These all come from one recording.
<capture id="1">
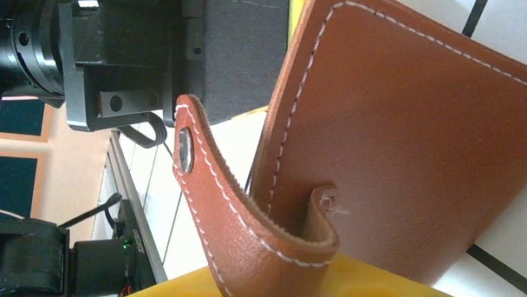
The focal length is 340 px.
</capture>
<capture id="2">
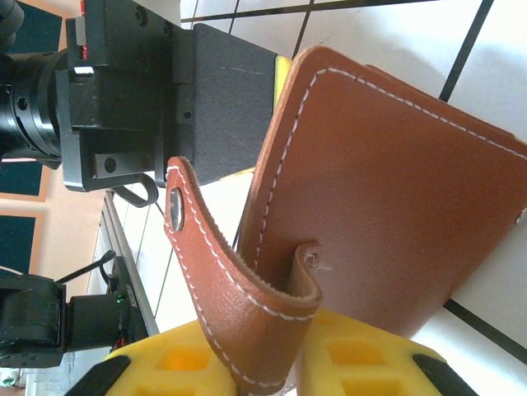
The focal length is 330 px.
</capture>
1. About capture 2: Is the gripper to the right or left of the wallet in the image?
Left.
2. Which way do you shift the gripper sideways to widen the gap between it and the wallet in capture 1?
Left.
